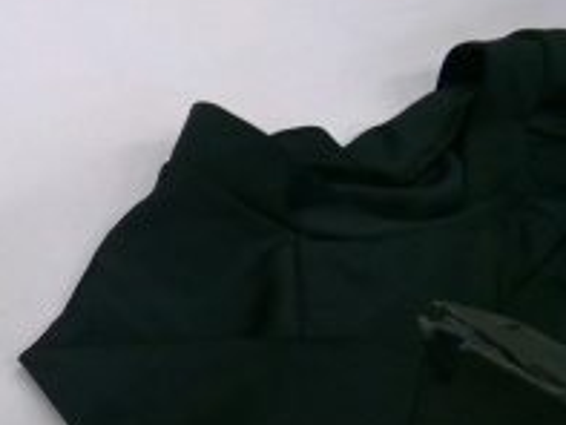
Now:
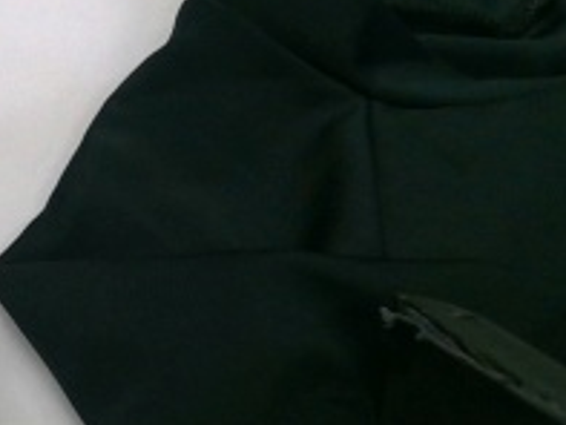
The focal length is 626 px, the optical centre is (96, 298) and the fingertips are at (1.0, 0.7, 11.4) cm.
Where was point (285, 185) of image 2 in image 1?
[234, 297]
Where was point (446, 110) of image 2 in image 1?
[352, 242]
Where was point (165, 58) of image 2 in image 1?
[150, 205]
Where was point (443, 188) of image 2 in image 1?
[347, 300]
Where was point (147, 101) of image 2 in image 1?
[138, 235]
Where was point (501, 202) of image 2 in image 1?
[388, 311]
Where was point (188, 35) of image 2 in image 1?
[168, 189]
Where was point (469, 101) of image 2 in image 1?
[370, 236]
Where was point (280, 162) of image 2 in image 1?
[231, 280]
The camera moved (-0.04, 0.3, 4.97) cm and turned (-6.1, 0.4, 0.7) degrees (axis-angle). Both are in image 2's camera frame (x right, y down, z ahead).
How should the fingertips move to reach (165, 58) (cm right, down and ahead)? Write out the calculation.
Match in image 1: (150, 205)
Lens distortion: small
Without the rotation = (150, 205) rotated by (6.1, -0.4, -0.7) degrees = (145, 135)
Shift in y = 135 - 58 = 77 px
Pixels from centre = 135 - 298 = -163 px
Depth = (focal length * move down - pixels from centre * move ahead) / shift = (626 * 0.3 - (-163) * 4.97) / 77 = (187.8 - (-810.11)) / 77 = 997.91 / 77 = 13.0 cm
Right of the camera = (x - centre x) * depth / focal length = (165 - 96) * 13.0 / 626 = 1.4 cm
Down from the camera = (y - centre y) * depth / focal length = (58 - 298) * 13.0 / 626 = -5.0 cm
Offset = (right, down, depth) - fingertips = (1.4, -5.0, 13.0) - (1.0, 0.7, 11.4) = (0.4, -5.7, 1.6) cm
Between the fingers? no
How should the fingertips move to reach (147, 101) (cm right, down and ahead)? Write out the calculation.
Match in image 1: (138, 235)
Lens distortion: small
Without the rotation = (138, 235) rotated by (6.1, -0.4, -0.7) degrees = (133, 166)
Shift in y = 166 - 101 = 65 px
Pixels from centre = 166 - 298 = -132 px
Depth = (focal length * move down - pixels from centre * move ahead) / shift = (626 * 0.3 - (-132) * 4.97) / 65 = (187.8 - (-656.04)) / 65 = 843.84 / 65 = 13.0 cm
Right of the camera = (x - centre x) * depth / focal length = (147 - 96) * 13.0 / 626 = 1.1 cm
Down from the camera = (y - centre y) * depth / focal length = (101 - 298) * 13.0 / 626 = -4.1 cm
Offset = (right, down, depth) - fingertips = (1.1, -4.1, 13.0) - (1.0, 0.7, 11.4) = (0.1, -4.8, 1.6) cm
Between the fingers? no
